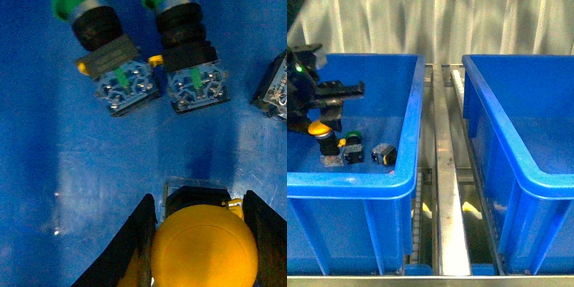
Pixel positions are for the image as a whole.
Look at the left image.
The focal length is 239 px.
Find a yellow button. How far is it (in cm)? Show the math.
Pixel: (204, 254)
Endpoints: (152, 245), (255, 245)
Size in the image = 255 − 152 = 103 px
True size ≈ 3.5 cm
Depth = focal length × true size ÷ size in the image = 239 × 3.5 ÷ 103 = 8.1 cm
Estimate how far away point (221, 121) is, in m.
0.172
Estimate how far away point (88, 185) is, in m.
0.172
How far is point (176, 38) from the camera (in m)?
0.138
